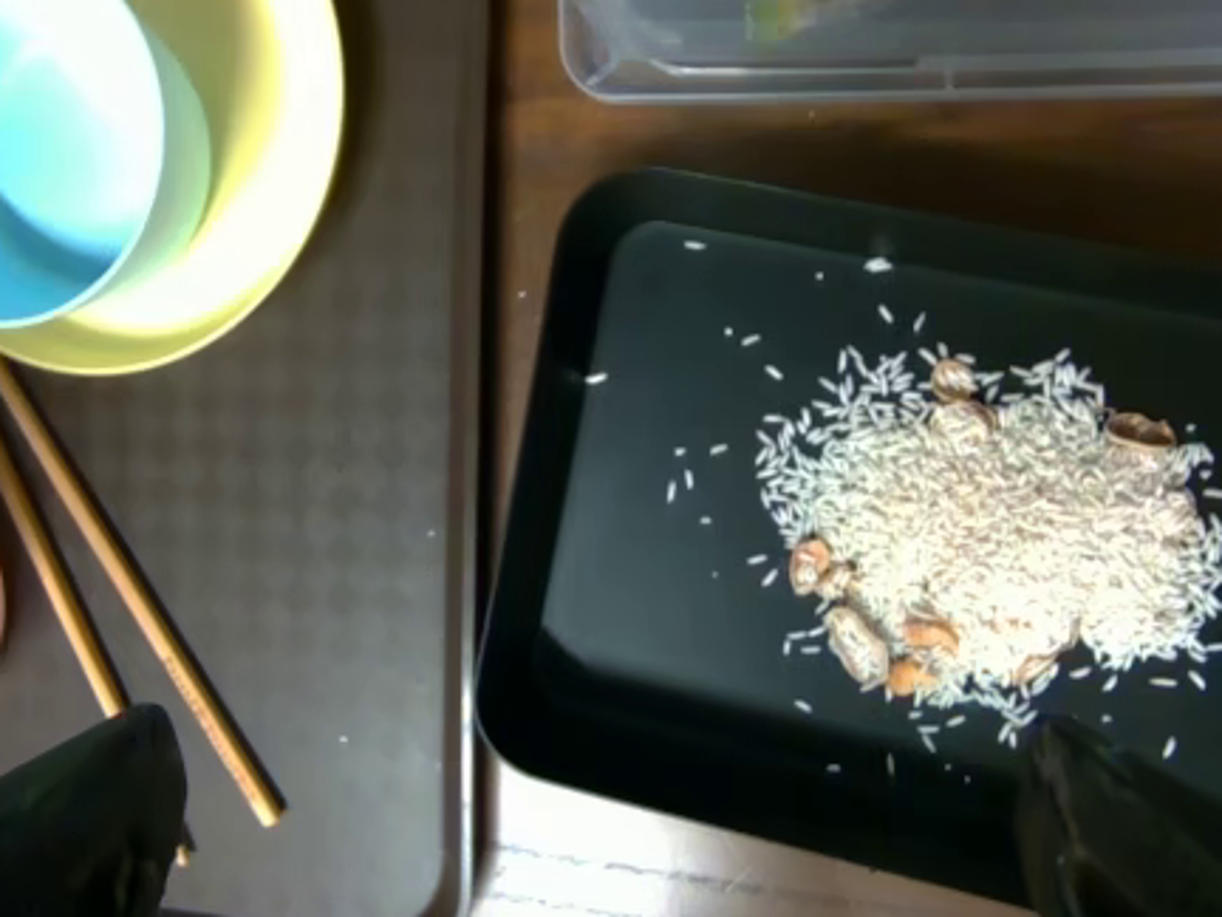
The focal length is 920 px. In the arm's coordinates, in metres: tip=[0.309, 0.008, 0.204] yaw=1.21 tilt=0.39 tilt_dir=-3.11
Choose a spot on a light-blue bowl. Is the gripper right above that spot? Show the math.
Light-blue bowl: at (15, 123)
Where the gripper would land: (693, 519)
Error right in the image ≈ -0.244 m
Error up in the image ≈ 0.136 m
Image right, in the arm's axes = (cos(yaw), sin(yaw)) = (cos(1.21), sin(1.21)) = (0.353, 0.936)
Image up, in the arm's axes = (-sin(yaw), cos(yaw)) = (-0.936, 0.353)
Move = error right · image right + error up · image up = -0.244 · (0.353, 0.936) + 0.136 · (-0.936, 0.353) = (-0.213, -0.180) m
Goal = tip + move = (0.309, 0.008) + (-0.213, -0.180) = (0.096, -0.172) m
Length of the move = √((-0.213)² + (-0.180)²) = 0.279 m
Lined up (within 0.02 m)? 0.279 ≥ 0.02, so no
